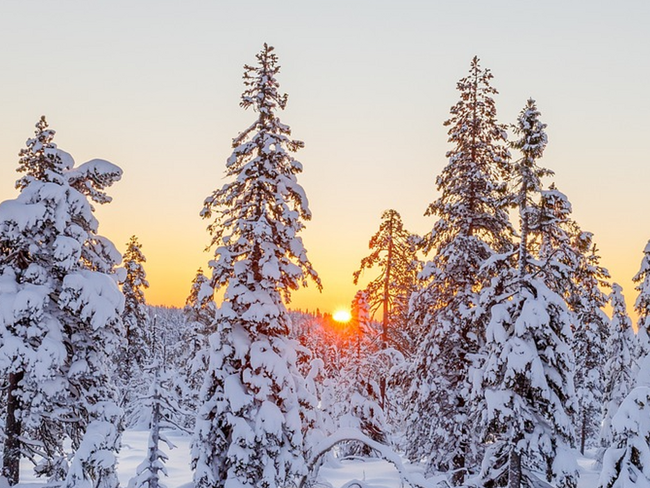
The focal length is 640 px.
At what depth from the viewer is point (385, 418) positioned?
3406 cm

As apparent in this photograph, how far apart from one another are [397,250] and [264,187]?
17.4m

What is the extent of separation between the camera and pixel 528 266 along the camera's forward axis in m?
20.4

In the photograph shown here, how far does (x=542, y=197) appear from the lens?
19.8m

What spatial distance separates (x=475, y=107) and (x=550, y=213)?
250 inches

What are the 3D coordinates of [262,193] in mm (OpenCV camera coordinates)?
(-1850, -1496, 19095)

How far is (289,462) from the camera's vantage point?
59.4 feet

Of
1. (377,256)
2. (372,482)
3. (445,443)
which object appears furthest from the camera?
(377,256)

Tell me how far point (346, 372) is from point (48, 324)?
21.3m

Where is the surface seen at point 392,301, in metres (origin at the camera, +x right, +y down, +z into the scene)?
(3.80, 3.20, 35.44)

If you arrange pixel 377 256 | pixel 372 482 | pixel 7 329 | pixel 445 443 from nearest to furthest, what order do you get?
1. pixel 7 329
2. pixel 445 443
3. pixel 372 482
4. pixel 377 256

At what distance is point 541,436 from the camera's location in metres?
19.8

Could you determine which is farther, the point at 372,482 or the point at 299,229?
the point at 372,482

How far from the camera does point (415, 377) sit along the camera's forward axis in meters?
24.7

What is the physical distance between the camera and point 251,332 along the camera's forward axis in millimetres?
18666

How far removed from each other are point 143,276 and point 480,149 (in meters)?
26.2

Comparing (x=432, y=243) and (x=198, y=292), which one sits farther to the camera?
(x=432, y=243)

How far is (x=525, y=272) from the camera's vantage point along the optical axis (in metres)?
20.2

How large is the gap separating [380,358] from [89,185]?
1973cm

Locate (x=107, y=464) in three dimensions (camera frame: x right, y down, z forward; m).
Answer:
(-5.47, 5.58, 16.52)

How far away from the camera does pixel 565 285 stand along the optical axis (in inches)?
811

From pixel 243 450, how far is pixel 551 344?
32.6 feet

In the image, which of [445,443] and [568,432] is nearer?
[568,432]
